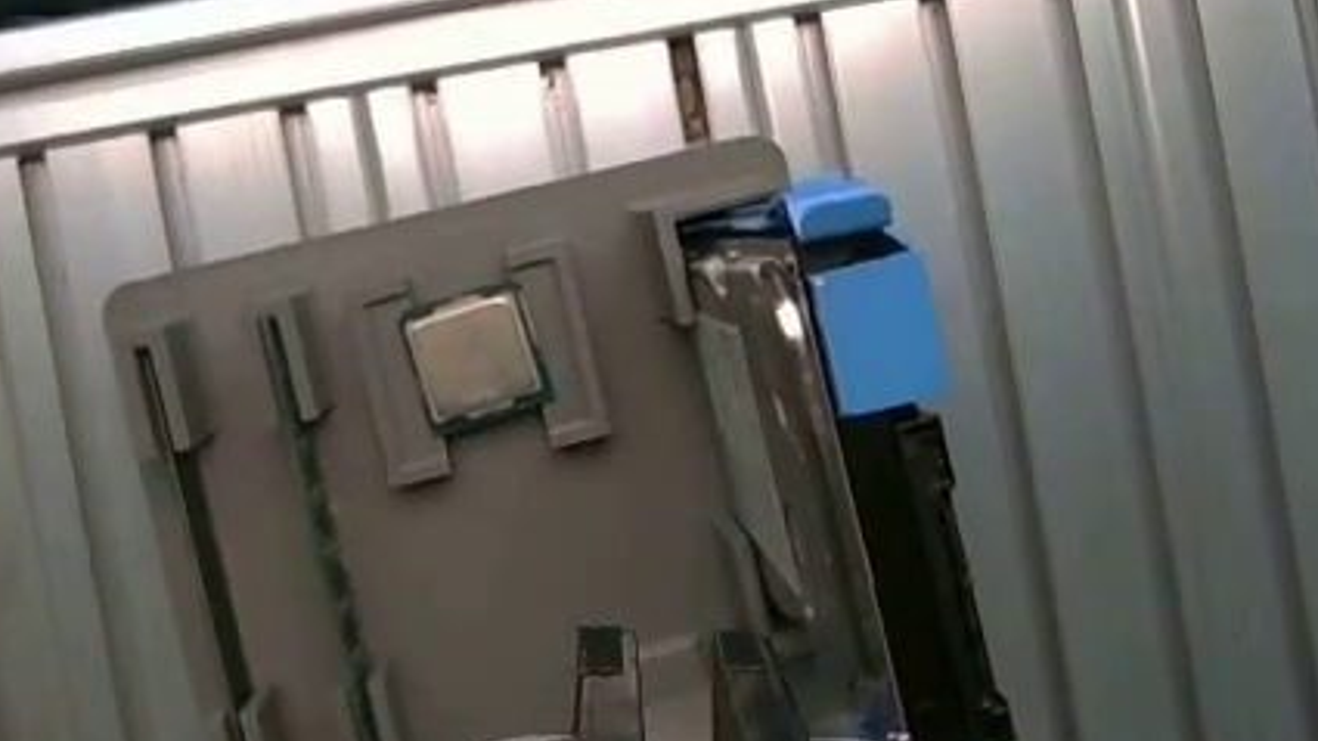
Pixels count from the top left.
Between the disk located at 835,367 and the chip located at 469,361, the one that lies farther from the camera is the chip.
